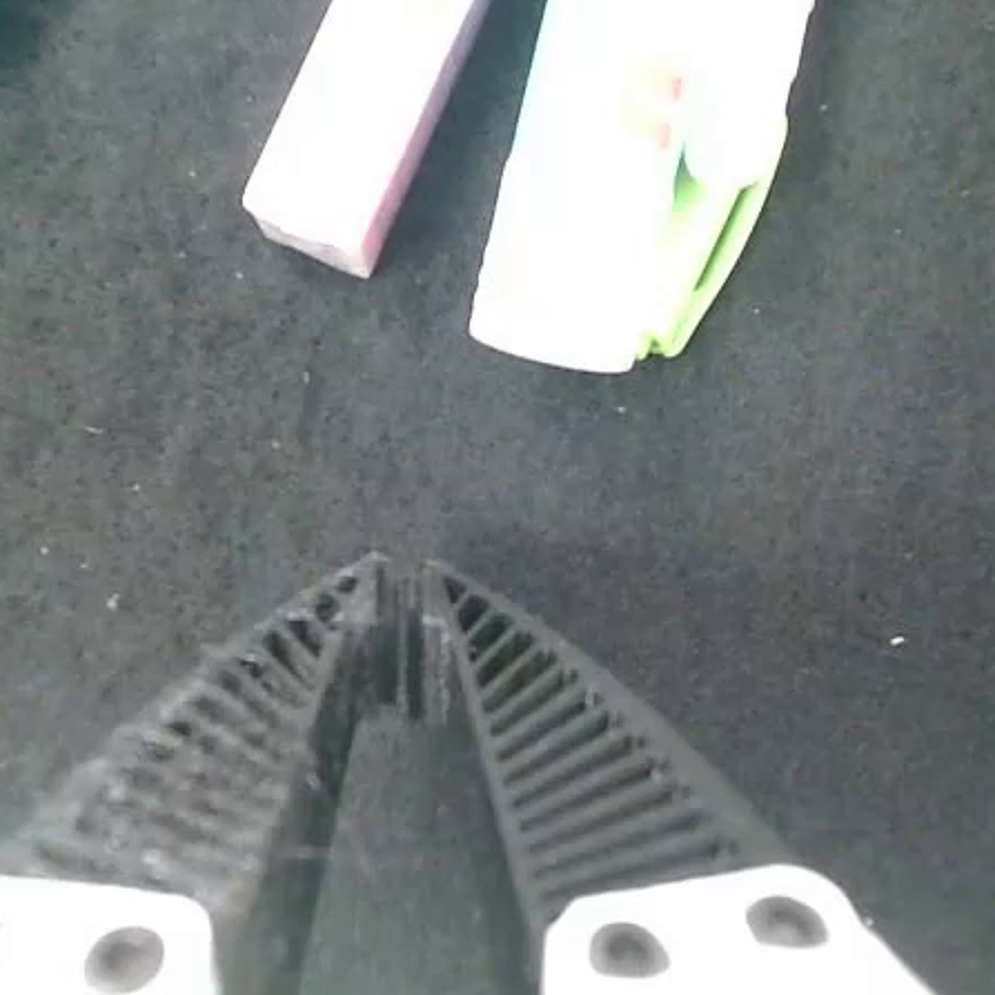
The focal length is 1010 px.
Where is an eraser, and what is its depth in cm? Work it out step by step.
Pixel: (377, 107)
Edges: (311, 47), (443, 105)
Size in pixels = sqrt((443 - 311)^2 + (105 - 47)^2) = 144 px
Real size: about 2.0 cm
Depth = focal length * real size / size in pixels = 1010 * 2.0 / 144 = 14.0 cm
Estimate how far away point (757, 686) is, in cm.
14.2
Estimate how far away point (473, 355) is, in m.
0.15
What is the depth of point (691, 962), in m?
0.07
